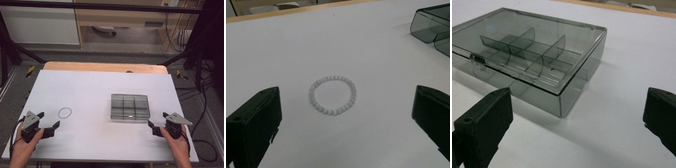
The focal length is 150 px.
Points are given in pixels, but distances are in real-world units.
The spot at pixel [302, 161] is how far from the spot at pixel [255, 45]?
The spot at pixel [255, 45] and the spot at pixel [302, 161] are 233 mm apart.

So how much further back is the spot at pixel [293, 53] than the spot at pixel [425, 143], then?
Along the optical axis, the spot at pixel [293, 53] is offset behind the spot at pixel [425, 143] by 101 mm.

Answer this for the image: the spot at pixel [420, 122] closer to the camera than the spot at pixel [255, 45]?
yes

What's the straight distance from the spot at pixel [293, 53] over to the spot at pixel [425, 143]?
The Euclidean distance from the spot at pixel [293, 53] to the spot at pixel [425, 143] measures 229 mm.

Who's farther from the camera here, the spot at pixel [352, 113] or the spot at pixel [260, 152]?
As for the spot at pixel [352, 113] and the spot at pixel [260, 152], the farther away is the spot at pixel [352, 113].

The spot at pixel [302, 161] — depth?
Relative to the camera, the spot at pixel [302, 161] sits at a depth of 141 mm.

